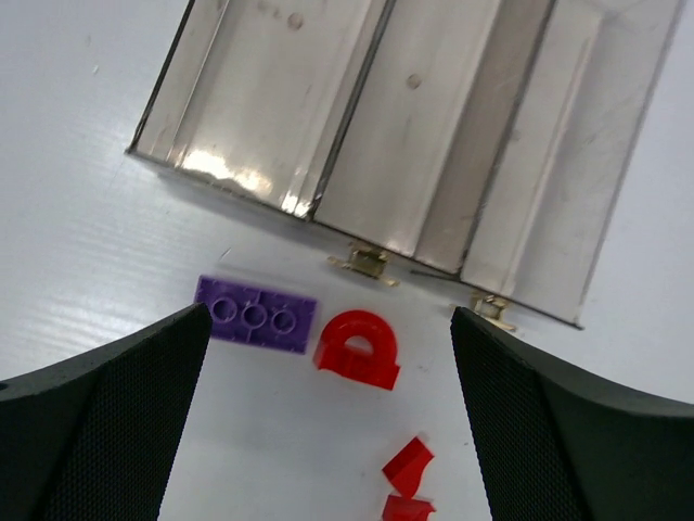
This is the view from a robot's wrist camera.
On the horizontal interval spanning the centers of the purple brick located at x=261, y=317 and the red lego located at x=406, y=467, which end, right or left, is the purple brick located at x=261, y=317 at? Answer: Left.
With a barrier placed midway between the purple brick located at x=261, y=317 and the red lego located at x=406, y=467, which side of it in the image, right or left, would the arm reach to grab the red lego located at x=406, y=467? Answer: Right.
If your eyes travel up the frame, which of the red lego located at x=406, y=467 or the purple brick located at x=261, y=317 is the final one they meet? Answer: The purple brick.
